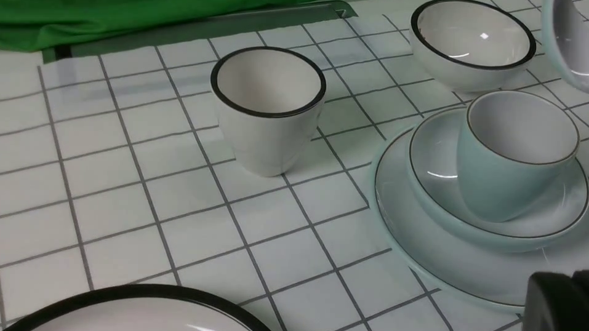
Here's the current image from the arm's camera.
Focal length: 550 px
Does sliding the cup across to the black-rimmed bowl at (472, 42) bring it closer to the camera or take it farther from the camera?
farther
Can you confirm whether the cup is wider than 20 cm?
no
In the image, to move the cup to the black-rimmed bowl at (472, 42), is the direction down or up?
up
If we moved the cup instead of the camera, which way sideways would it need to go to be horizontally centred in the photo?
left
